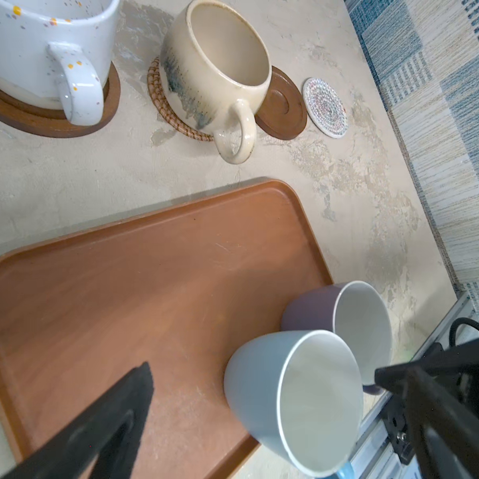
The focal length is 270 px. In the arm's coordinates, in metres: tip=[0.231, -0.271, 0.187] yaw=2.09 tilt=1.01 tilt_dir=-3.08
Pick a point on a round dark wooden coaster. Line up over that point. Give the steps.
Round dark wooden coaster: at (43, 122)
Spot straight below the gripper: (157, 367)
Offset right in the picture ≈ -0.117 m
Offset up in the picture ≈ 0.170 m
Picture right, in the arm's axes = (cos(yaw), sin(yaw)) = (cos(2.09), sin(2.09)) = (-0.496, 0.868)
Picture up, in the arm's axes = (-sin(yaw), cos(yaw)) = (-0.868, -0.496)
Move = offset right * picture right + offset up * picture up = -0.117 * (-0.496, 0.868) + 0.170 * (-0.868, -0.496) = (-0.090, -0.186) m
Target = tip + move = (0.231, -0.271) + (-0.090, -0.186) = (0.141, -0.457) m
Distance to move = sqrt((-0.090)^2 + (-0.186)^2) = 0.207 m
Lined up already (within 0.02 m)? 0.207 >= 0.02, so no
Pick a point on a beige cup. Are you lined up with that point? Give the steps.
Beige cup: at (216, 102)
Spot straight below the gripper: (157, 367)
Offset right in the picture ≈ 0.001 m
Offset up in the picture ≈ 0.202 m
Picture right, in the arm's axes = (cos(yaw), sin(yaw)) = (cos(2.09), sin(2.09)) = (-0.496, 0.868)
Picture up, in the arm's axes = (-sin(yaw), cos(yaw)) = (-0.868, -0.496)
Move = offset right * picture right + offset up * picture up = 0.001 * (-0.496, 0.868) + 0.202 * (-0.868, -0.496) = (-0.176, -0.099) m
Target = tip + move = (0.231, -0.271) + (-0.176, -0.099) = (0.055, -0.370) m
Distance to move = sqrt((-0.176)^2 + (-0.099)^2) = 0.202 m
Lined up (within 0.02 m)? 0.202 >= 0.02, so no
